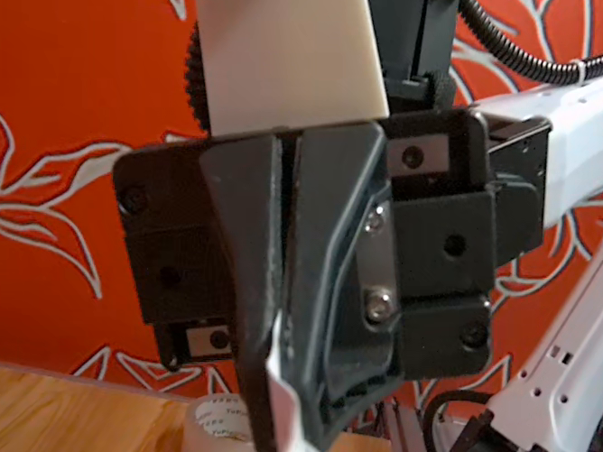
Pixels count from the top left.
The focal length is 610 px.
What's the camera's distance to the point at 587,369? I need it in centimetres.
The point at 587,369 sits about 40.3 cm away.
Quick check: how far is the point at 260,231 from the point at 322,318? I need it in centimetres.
Best guess: 2.3 cm.
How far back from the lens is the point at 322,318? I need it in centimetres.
12.3 cm or so.
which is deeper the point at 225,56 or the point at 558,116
The more distant is the point at 558,116.
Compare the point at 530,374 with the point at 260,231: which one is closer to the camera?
Looks like the point at 260,231.
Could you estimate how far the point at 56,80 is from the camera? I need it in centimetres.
71.0 cm or so.
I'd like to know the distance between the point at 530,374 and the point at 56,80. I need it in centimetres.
It's about 58.0 cm.
